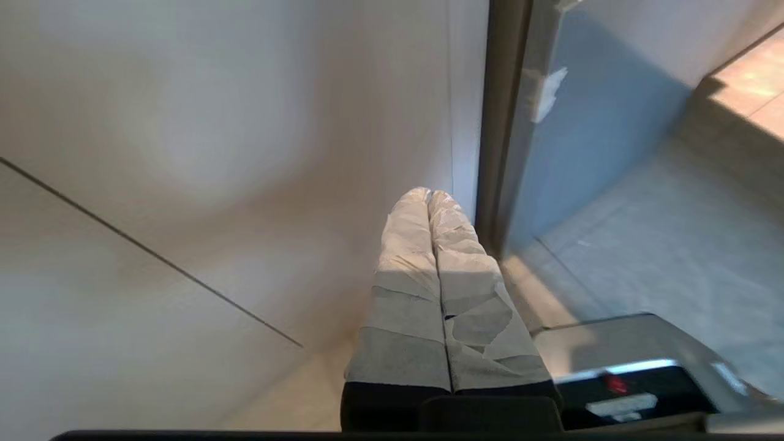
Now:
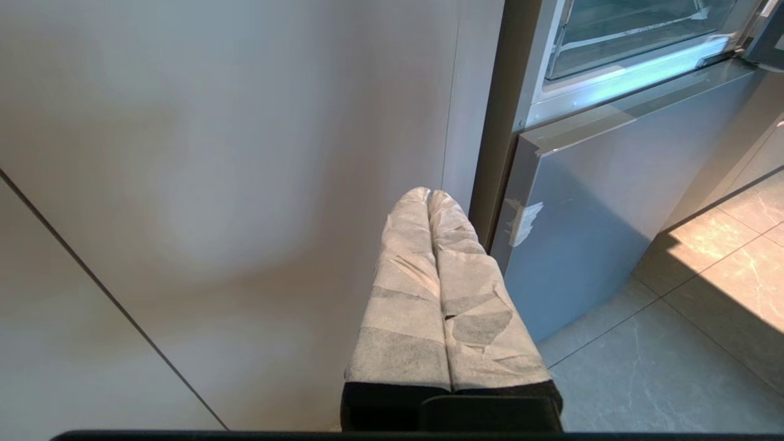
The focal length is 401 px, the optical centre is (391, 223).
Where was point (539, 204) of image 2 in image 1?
[562, 70]
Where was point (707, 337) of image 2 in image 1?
[749, 186]
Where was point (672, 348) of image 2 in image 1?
[709, 202]
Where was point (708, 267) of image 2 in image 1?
[758, 109]
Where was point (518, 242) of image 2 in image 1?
[541, 118]
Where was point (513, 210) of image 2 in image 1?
[533, 81]
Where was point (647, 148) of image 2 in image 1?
out of view
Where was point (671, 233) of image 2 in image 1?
[717, 75]
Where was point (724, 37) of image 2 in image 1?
out of view
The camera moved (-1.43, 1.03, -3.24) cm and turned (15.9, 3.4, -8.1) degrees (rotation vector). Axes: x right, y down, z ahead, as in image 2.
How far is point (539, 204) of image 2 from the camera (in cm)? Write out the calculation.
In image 1: (562, 70)
Lens distortion: small
Without the rotation = (562, 70) rotated by (-15.9, -3.4, 8.1) degrees = (537, 211)
Disparity in y = 211 - 204 = 7 px, too small to triangulate
Depth ~ 65.3 cm
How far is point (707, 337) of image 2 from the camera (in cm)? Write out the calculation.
In image 1: (749, 186)
Lens distortion: small
Without the rotation = (749, 186) rotated by (-15.9, -3.4, 8.1) degrees = (712, 346)
Disparity in y = 346 - 337 = 9 px, too small to triangulate
Depth ~ 123.7 cm
